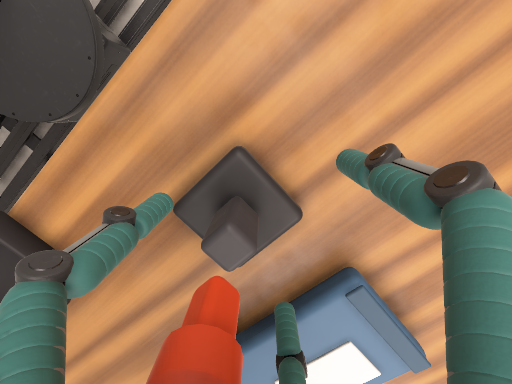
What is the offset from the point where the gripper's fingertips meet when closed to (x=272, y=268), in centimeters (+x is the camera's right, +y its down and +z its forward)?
(1.0, 4.6, 6.0)

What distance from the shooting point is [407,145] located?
18.3cm

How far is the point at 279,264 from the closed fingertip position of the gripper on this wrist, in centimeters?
7.4

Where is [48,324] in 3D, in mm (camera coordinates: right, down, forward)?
(-57, 36, 64)

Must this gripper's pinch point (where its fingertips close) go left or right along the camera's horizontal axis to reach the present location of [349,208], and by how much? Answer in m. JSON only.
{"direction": "right", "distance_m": 0.075}

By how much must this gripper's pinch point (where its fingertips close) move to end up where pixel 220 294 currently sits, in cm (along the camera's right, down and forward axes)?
(-2.0, 1.5, -7.0)

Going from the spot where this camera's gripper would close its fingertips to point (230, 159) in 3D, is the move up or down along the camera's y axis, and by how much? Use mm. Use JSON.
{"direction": "up", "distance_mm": 51}

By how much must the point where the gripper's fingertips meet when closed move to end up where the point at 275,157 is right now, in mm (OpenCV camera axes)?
(10, -55, 24)

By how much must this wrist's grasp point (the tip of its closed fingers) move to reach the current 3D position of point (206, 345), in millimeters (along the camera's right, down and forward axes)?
(-20, 19, -95)

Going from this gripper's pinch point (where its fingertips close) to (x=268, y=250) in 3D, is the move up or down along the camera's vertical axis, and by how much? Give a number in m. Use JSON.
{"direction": "down", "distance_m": 0.028}

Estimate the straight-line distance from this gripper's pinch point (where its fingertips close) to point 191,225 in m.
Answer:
0.064

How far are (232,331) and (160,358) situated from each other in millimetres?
26

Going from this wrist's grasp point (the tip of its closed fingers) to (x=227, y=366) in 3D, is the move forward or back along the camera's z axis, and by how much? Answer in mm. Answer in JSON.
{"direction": "back", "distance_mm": 97}

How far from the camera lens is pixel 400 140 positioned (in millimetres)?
182

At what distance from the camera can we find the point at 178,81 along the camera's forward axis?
6.79 inches

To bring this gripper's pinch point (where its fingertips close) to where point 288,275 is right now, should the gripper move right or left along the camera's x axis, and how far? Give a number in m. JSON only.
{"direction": "right", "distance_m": 0.026}

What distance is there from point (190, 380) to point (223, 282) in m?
0.041

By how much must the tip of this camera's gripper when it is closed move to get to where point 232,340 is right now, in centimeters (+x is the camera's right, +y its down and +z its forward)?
(-1.3, 2.2, -8.9)

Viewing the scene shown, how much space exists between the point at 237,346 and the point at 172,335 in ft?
0.070

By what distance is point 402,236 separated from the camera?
20.9cm
